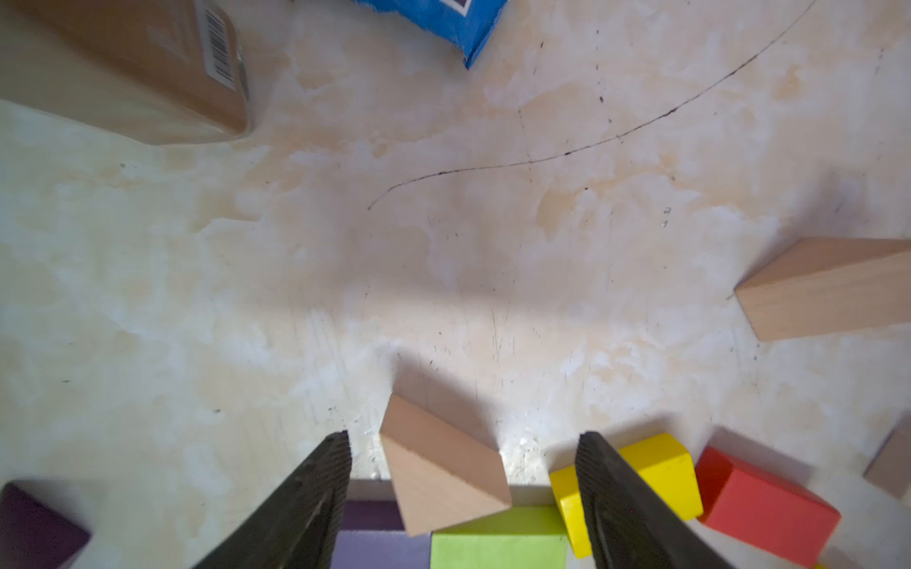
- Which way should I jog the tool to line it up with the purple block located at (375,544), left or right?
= left
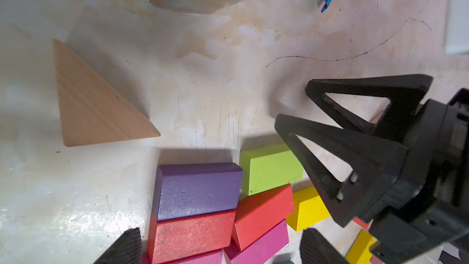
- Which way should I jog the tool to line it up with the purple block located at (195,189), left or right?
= left
